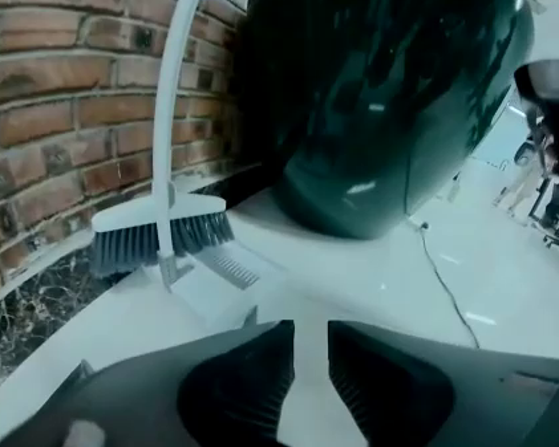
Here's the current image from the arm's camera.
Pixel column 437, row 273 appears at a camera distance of 51 cm.
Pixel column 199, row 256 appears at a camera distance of 37 cm.
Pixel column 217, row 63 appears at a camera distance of 41 cm.
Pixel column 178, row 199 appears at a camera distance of 32 cm.
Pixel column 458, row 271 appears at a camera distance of 53 cm.
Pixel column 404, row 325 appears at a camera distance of 35 cm.
